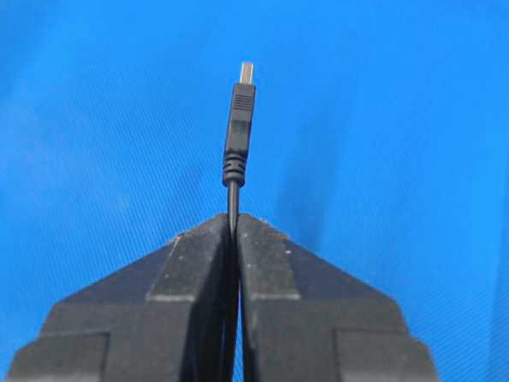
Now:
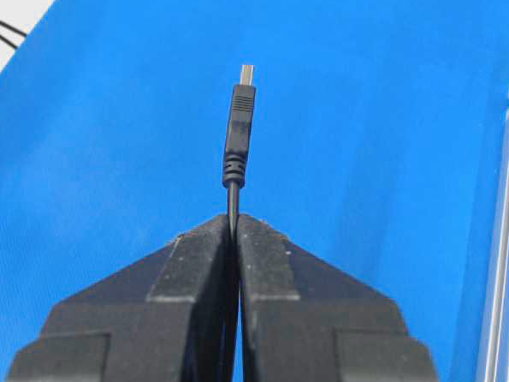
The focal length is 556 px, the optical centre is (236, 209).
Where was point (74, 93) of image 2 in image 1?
[44, 48]
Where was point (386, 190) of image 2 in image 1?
[399, 150]
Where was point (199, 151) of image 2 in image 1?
[185, 108]
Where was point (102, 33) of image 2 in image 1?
out of view
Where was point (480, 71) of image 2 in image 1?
[500, 25]
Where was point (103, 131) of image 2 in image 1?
[75, 87]
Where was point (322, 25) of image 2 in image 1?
out of view
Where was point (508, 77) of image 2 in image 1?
out of view
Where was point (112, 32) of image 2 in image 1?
out of view
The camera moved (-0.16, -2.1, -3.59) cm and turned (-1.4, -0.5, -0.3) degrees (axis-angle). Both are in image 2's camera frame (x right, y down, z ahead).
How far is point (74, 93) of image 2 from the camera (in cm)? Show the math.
Same point in image 1: (44, 48)
Lens distortion: small
Corrected for the turn = (44, 48) rotated by (1.4, 0.5, 0.3) degrees = (49, 33)
Parallax in y = 33 − 93 = -60 px
Pixels from centre = 33 − 209 = -176 px
Depth = (focal length × move down − pixels from centre × move ahead) ÷ parallax = (556 × (-2.1) − (-176) × (-3.59)) ÷ (-60) = (-1167.6 − 631.84) ÷ (-60) = -1799.44 ÷ (-60) = 30.0 cm
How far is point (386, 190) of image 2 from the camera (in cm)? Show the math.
Same point in image 1: (399, 150)
Lens distortion: small
Corrected for the turn = (399, 150) rotated by (1.4, 0.5, 0.3) degrees = (405, 137)
Parallax in y = 137 − 190 = -53 px
Pixels from centre = 137 − 209 = -72 px
Depth = (focal length × move down − pixels from centre × move ahead) ÷ parallax = (556 × (-2.1) − (-72) × (-3.59)) ÷ (-53) = (-1167.6 − 258.48) ÷ (-53) = -1426.08 ÷ (-53) = 26.9 cm
